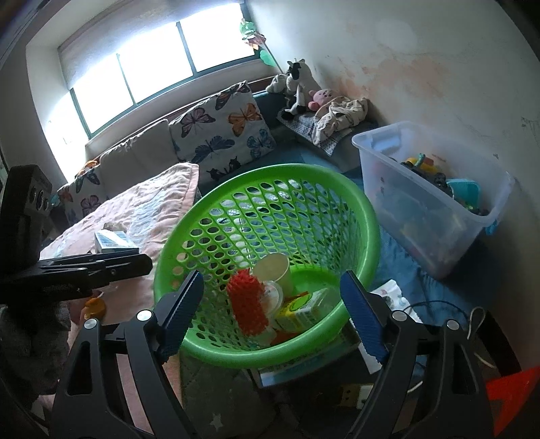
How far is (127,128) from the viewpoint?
1.56 meters

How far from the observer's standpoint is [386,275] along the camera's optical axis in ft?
1.53

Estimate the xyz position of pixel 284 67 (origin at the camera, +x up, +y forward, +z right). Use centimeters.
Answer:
(116.0, 129.6, 10.0)

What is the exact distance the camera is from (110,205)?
542mm

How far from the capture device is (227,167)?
1181 mm

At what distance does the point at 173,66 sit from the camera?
1509 mm

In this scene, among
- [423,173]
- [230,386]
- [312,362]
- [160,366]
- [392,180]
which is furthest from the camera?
[392,180]

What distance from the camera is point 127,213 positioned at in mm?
446

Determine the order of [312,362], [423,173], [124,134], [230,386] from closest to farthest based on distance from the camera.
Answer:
[230,386]
[312,362]
[423,173]
[124,134]

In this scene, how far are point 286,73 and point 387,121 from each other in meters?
0.90

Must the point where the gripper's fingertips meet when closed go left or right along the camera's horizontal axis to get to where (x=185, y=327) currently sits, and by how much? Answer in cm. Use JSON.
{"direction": "left", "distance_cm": 4.2}

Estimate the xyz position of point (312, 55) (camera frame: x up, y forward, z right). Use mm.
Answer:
(975, 958, 243)

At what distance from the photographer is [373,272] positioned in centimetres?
14.7

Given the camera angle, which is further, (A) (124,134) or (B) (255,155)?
(A) (124,134)

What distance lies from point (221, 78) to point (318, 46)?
1.11 metres

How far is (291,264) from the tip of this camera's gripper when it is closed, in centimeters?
32.3

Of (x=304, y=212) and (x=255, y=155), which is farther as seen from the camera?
(x=255, y=155)

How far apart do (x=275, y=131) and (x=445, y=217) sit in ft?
3.83

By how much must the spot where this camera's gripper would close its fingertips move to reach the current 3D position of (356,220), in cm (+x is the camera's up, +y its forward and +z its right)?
(3.3, 8.6, 9.1)

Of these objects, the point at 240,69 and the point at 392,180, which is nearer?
the point at 392,180

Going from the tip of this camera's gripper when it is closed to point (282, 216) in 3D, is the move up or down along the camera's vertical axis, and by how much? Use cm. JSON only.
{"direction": "up", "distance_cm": 3.9}

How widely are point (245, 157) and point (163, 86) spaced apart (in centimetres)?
141.3

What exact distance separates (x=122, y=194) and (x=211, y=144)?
2.211ft

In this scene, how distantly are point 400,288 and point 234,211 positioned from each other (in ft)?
1.41

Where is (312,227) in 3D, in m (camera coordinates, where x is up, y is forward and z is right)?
(-0.016, 0.345, 0.067)

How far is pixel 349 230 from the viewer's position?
0.25 m

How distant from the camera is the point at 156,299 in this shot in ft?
0.67
